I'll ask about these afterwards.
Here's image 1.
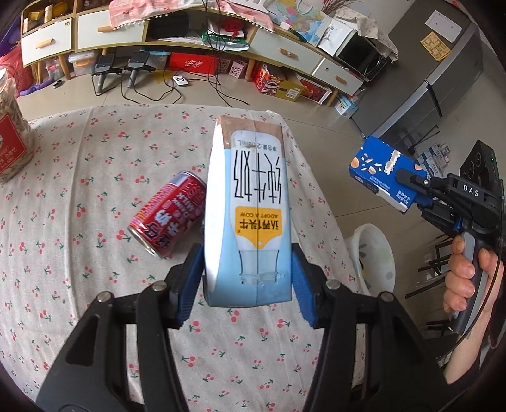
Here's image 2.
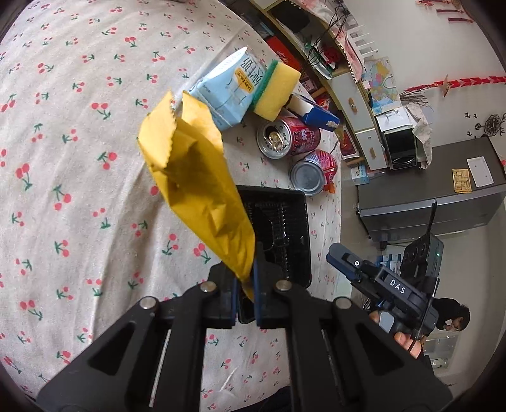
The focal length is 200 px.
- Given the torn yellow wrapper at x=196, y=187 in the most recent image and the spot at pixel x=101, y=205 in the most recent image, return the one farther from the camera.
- In terms of distance to the camera, between the torn yellow wrapper at x=196, y=187 in the most recent image and the spot at pixel x=101, y=205 in the most recent image the larger belongs to the spot at pixel x=101, y=205 in the most recent image.
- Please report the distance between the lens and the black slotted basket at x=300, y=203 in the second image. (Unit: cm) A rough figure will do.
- The z-distance from the camera to the black slotted basket at x=300, y=203 in the second image is 21 cm.
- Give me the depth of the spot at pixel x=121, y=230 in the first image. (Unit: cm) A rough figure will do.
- Seen from the camera, the spot at pixel x=121, y=230 in the first image lies at a depth of 18 cm.
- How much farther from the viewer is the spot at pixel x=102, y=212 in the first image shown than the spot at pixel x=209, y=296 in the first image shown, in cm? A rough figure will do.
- The depth offset of the spot at pixel x=102, y=212 in the first image shown relative to the spot at pixel x=209, y=296 in the first image shown is 9 cm.
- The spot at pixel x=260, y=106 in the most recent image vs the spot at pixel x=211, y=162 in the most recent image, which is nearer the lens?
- Of the spot at pixel x=260, y=106 in the most recent image and the spot at pixel x=211, y=162 in the most recent image, the one in front from the camera's view is the spot at pixel x=211, y=162 in the most recent image.
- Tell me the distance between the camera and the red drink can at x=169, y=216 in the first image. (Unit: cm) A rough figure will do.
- The red drink can at x=169, y=216 in the first image is at a depth of 17 cm.
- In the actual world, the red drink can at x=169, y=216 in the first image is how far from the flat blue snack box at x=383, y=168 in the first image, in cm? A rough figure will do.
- The distance from the red drink can at x=169, y=216 in the first image to the flat blue snack box at x=383, y=168 in the first image is 23 cm.
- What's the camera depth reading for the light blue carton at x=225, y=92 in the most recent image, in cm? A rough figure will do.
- The range from the camera to the light blue carton at x=225, y=92 in the most recent image is 14 cm.
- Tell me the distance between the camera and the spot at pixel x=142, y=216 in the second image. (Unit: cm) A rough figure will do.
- The estimated depth of the spot at pixel x=142, y=216 in the second image from the camera is 12 cm.
